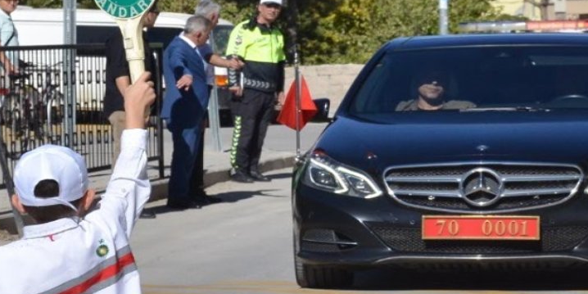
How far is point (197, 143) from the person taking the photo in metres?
15.1

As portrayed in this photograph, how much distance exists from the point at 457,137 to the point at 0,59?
518 centimetres

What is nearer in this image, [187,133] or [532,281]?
[532,281]

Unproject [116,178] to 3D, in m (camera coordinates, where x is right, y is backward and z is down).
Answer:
(-0.46, -4.52, 0.08)

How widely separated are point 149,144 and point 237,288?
695 cm

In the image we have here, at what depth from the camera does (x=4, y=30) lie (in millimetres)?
16974

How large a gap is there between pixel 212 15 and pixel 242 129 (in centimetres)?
196

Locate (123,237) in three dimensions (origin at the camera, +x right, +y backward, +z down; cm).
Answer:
(-43, -435, 23)

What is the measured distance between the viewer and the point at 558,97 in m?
10.2

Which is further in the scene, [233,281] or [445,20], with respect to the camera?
[445,20]

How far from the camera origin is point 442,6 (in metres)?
37.7

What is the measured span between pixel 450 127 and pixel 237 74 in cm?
996

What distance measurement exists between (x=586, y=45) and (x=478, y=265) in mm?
2285

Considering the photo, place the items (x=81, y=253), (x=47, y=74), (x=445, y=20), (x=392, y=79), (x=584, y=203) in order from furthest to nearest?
(x=445, y=20)
(x=47, y=74)
(x=392, y=79)
(x=584, y=203)
(x=81, y=253)

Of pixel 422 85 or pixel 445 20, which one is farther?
pixel 445 20

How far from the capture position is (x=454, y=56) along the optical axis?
10.6 metres

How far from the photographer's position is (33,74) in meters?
14.0

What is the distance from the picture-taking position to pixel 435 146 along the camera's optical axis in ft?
30.0

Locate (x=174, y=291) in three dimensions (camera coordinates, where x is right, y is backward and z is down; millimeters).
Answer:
(-682, -9904, 820)

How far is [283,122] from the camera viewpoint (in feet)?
55.9

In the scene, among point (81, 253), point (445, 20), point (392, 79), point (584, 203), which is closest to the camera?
point (81, 253)

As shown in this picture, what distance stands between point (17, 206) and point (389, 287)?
5639mm

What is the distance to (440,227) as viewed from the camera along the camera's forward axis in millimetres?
8922
